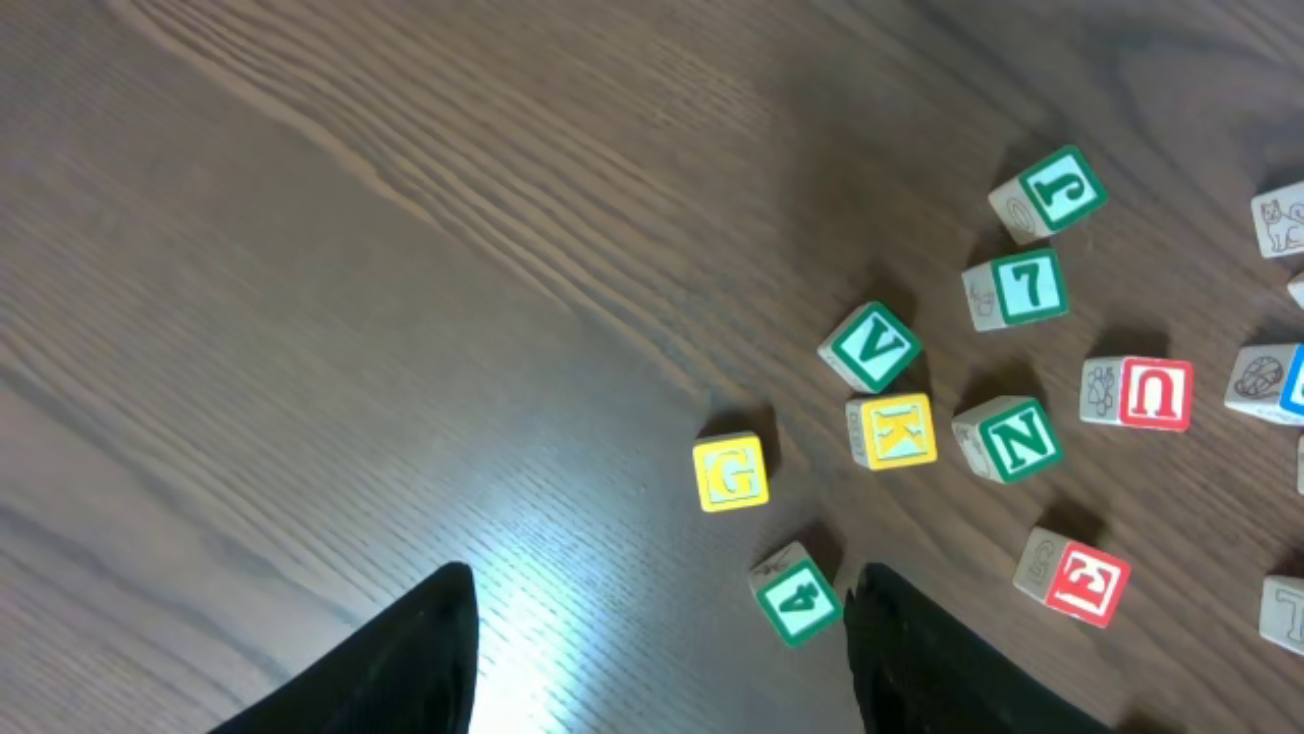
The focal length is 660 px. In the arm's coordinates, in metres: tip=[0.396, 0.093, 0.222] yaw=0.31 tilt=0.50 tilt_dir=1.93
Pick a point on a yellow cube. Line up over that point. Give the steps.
Yellow cube: pixel (730, 482)
Where the gripper would land: (664, 458)
Offset right in the image: about 0.029 m
Offset up in the image: about -0.007 m
Image right, in the arm's axes = (cos(yaw), sin(yaw)) = (cos(0.31), sin(0.31)) = (0.952, 0.305)
Image up, in the arm's axes = (-sin(yaw), cos(yaw)) = (-0.305, 0.952)
Move = offset right * image right + offset up * image up = 0.029 * (0.952, 0.305) + (-0.007) * (-0.305, 0.952) = (0.030, 0.002) m
Target = tip + move = (0.396, 0.093) + (0.030, 0.002) = (0.426, 0.095) m
Length of the move = sqrt(0.030^2 + 0.002^2) = 0.030 m
Lined up to begin with (within 0.02 m)? 0.030 >= 0.02, so no
